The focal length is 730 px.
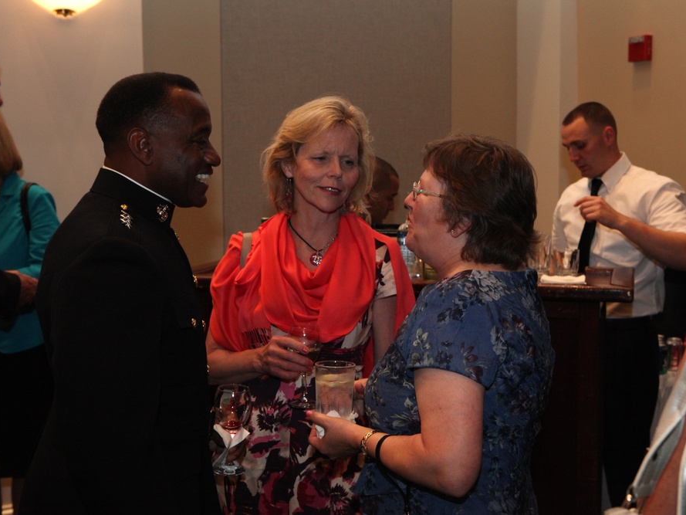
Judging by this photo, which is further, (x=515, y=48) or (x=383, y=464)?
(x=515, y=48)

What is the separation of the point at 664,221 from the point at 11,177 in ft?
11.0

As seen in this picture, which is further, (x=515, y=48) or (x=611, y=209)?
(x=515, y=48)

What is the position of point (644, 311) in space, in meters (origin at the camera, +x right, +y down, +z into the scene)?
(1.70, 0.31, 4.07)

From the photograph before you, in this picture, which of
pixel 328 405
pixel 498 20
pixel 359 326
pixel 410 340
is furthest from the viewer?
pixel 498 20

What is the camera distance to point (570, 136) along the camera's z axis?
14.8 ft

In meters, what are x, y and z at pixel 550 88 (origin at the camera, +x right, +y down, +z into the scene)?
(1.73, -1.41, 6.03)

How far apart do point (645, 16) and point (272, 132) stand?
304cm

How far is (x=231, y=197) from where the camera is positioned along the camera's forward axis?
18.5ft

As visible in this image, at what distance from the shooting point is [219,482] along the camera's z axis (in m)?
2.37

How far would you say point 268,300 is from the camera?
2.39 metres

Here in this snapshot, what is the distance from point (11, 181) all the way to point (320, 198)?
1619 mm

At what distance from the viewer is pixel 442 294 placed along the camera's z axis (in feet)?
5.19

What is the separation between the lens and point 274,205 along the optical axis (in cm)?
266

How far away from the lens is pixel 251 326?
95.6 inches

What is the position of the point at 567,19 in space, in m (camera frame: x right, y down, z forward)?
(1.85, -1.96, 5.95)

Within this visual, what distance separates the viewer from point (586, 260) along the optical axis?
4.27 metres

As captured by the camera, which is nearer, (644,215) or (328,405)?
(328,405)

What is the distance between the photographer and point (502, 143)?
5.72ft

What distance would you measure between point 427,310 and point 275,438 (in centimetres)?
97

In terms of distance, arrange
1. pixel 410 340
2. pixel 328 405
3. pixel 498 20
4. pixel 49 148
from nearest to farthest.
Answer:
pixel 410 340 → pixel 328 405 → pixel 49 148 → pixel 498 20

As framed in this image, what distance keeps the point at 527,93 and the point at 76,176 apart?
3.69 m

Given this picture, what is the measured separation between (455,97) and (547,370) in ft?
15.4
